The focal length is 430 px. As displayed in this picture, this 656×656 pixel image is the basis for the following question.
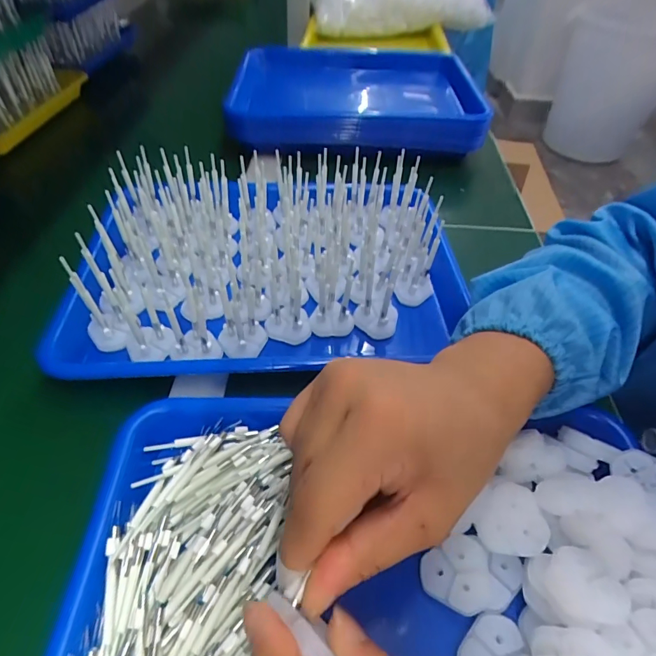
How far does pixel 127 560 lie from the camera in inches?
9.02

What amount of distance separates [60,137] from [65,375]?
20.30 inches

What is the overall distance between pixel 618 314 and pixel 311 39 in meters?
0.813

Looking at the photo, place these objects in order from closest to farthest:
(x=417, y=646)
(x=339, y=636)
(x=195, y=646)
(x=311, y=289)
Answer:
1. (x=339, y=636)
2. (x=195, y=646)
3. (x=417, y=646)
4. (x=311, y=289)

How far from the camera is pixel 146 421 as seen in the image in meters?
0.278

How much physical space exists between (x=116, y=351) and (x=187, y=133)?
2.669 ft

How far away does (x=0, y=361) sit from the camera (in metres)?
0.549

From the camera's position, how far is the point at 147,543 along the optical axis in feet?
0.777

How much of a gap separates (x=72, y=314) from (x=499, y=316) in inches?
12.58

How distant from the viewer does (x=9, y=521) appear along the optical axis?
64.8 centimetres

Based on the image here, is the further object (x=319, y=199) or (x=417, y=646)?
(x=319, y=199)

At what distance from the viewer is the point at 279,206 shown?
44.8cm

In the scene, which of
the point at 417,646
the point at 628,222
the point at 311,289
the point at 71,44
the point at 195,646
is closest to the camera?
the point at 195,646

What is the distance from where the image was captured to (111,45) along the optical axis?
74.5 cm

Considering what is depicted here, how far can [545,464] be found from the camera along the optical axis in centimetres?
25.6

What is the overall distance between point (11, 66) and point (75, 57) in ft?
0.468

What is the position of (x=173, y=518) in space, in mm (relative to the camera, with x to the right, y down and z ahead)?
(-89, 110, 250)

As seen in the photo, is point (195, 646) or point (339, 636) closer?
point (339, 636)

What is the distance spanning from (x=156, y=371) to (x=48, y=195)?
18.88 inches

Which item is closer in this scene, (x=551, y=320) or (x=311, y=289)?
(x=551, y=320)

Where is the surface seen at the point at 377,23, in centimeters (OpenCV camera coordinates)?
(10.2, -62.2, 88.3)

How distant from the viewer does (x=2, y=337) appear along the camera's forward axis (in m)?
0.547

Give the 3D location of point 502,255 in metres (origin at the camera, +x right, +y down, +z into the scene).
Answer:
(0.220, -0.091, 0.547)
